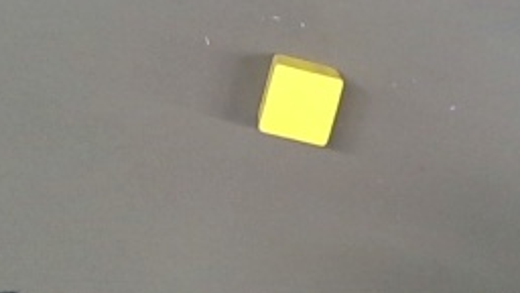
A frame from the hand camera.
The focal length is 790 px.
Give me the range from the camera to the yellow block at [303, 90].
about 54.8 centimetres
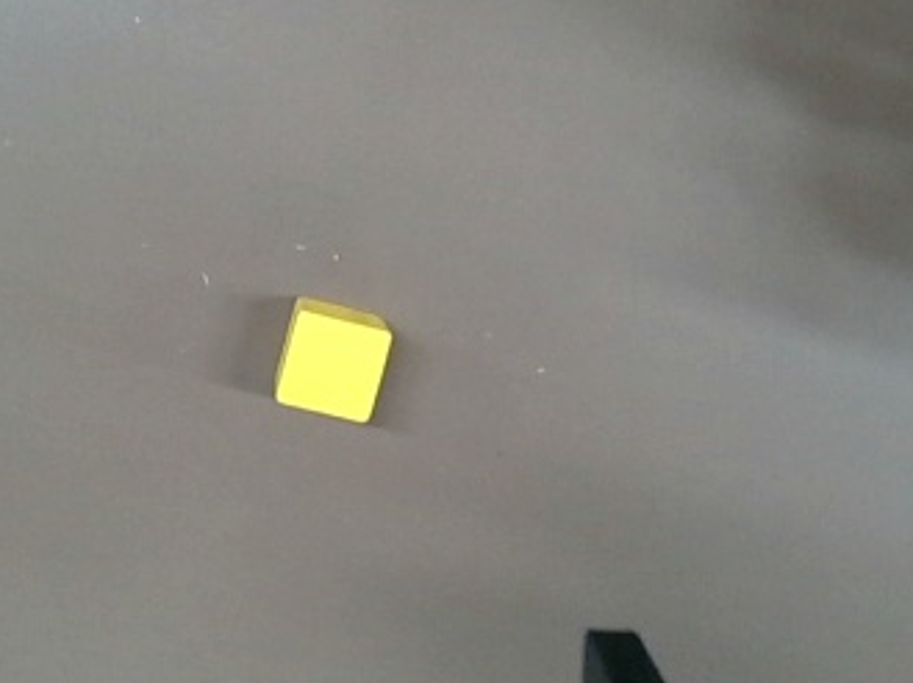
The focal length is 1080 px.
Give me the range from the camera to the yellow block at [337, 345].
about 54.8 centimetres
